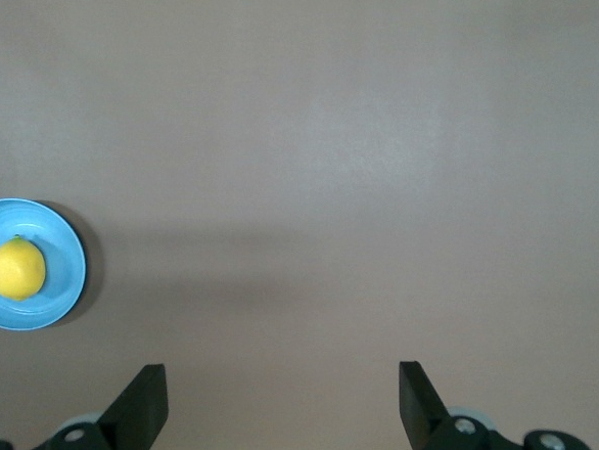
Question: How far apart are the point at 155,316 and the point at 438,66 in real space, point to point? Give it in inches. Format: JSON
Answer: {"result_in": 22.6}

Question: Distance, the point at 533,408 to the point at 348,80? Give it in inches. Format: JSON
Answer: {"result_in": 23.8}

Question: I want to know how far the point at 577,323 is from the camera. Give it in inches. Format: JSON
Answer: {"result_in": 24.3}

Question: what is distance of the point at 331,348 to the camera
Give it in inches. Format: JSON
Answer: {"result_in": 24.7}

